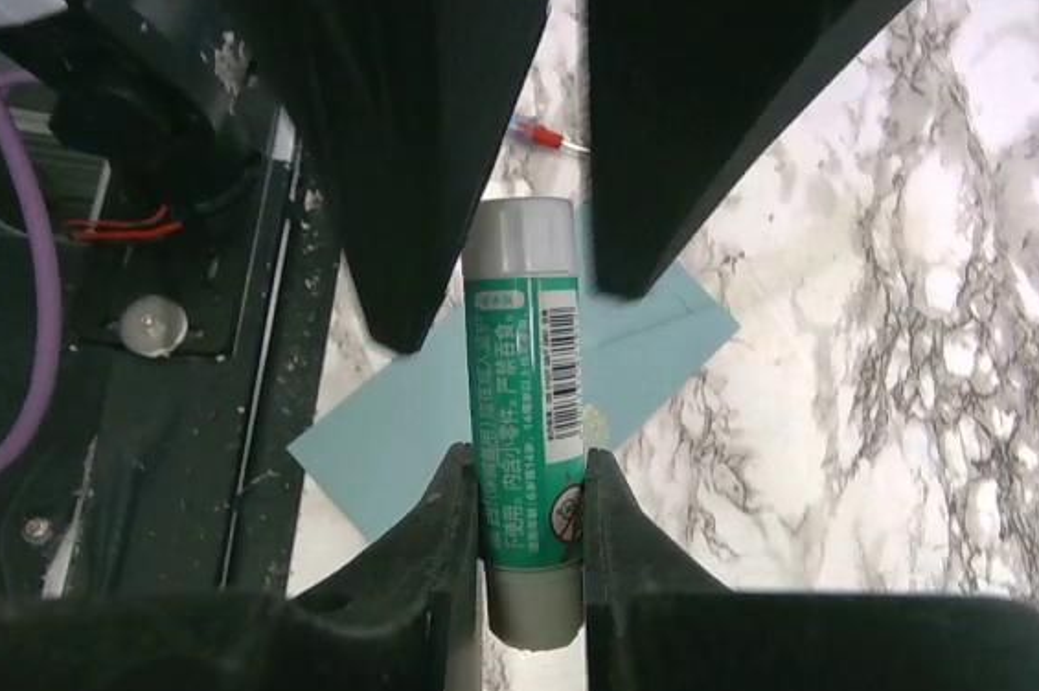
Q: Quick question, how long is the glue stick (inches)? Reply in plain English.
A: Based on the photo, the length of the glue stick is estimated at 3 inches.
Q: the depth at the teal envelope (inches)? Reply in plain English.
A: The distance between the lens and the teal envelope is 14 inches.
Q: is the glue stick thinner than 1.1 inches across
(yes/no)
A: Yes.
